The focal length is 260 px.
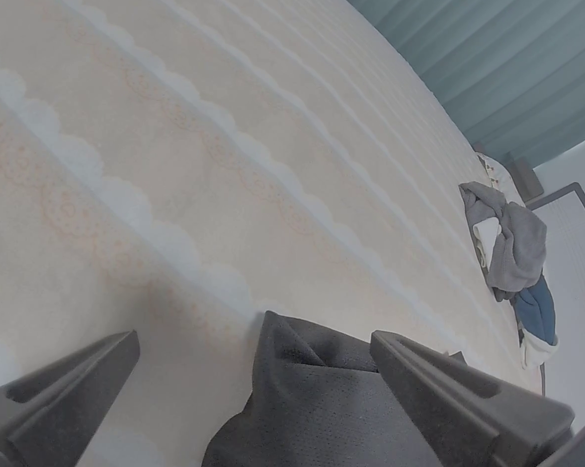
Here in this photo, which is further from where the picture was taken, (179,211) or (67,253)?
(179,211)

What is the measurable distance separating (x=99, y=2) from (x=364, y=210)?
25.3cm

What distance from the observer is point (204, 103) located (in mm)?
134

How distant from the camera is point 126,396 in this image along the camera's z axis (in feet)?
0.225

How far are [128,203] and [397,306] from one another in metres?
0.188

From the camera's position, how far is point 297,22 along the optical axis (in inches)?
11.54

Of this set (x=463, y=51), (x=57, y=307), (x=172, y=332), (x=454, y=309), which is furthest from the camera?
(x=463, y=51)

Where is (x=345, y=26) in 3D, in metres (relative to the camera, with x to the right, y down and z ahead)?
(0.137, -0.460, 0.477)

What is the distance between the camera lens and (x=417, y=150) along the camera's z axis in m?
0.372

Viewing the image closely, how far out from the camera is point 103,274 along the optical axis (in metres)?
0.077

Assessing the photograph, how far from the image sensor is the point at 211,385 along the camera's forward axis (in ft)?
0.294

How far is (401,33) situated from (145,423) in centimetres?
157.0

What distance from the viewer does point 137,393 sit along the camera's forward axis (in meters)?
0.071

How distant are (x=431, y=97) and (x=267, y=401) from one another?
1.119 meters

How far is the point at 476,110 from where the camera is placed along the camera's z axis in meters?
1.227

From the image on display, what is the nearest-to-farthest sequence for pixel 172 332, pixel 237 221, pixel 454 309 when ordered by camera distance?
1. pixel 172 332
2. pixel 237 221
3. pixel 454 309

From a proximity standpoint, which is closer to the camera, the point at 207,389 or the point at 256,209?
the point at 207,389

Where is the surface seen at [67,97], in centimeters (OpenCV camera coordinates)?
(-10.3, -6.3, 8.2)

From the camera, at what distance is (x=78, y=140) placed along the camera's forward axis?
0.082 m

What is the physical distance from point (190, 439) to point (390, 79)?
0.621 metres

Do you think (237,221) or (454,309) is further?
(454,309)

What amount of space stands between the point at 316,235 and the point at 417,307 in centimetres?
12.4

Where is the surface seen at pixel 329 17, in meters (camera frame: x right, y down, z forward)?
(0.090, -0.432, 0.421)
